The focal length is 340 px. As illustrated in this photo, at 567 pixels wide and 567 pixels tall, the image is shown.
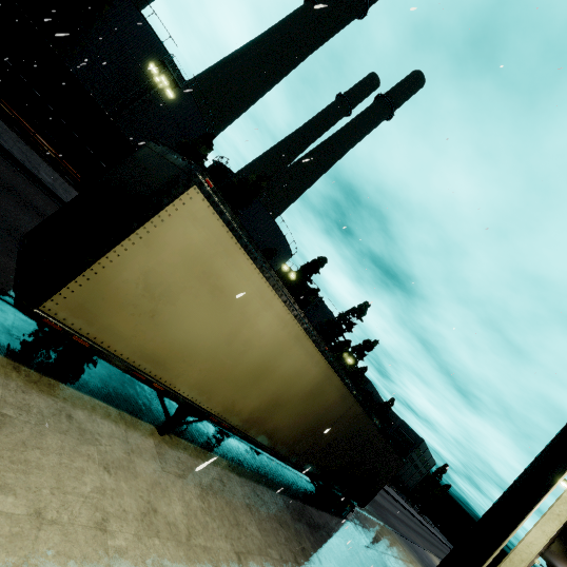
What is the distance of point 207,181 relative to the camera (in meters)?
4.75

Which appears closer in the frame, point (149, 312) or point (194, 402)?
point (149, 312)

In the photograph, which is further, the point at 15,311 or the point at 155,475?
the point at 15,311

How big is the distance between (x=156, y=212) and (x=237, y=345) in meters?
2.80

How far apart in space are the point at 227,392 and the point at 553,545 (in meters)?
11.6

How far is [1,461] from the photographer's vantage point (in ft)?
11.5

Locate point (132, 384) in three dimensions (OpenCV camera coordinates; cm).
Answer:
(-319, 216, 724)

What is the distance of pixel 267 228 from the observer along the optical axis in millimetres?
47631

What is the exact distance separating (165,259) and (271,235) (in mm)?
43835

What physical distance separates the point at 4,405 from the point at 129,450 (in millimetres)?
1921

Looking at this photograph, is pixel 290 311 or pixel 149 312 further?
pixel 290 311

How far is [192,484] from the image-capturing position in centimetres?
606

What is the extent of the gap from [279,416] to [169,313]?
4.16 meters

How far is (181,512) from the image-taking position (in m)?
5.17

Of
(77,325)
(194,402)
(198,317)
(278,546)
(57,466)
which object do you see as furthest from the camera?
(278,546)

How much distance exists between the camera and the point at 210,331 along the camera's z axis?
5821 millimetres

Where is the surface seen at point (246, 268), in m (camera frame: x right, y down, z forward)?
(-0.60, -0.23, 5.64)

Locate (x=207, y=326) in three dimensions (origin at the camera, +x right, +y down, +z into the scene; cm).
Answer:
(-128, 74, 574)

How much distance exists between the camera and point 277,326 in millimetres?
6582

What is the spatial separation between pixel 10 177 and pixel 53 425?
38.7 ft

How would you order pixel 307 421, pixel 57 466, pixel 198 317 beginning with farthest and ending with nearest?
1. pixel 307 421
2. pixel 198 317
3. pixel 57 466

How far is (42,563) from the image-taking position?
3.01 metres

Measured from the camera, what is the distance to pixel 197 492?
19.6 ft
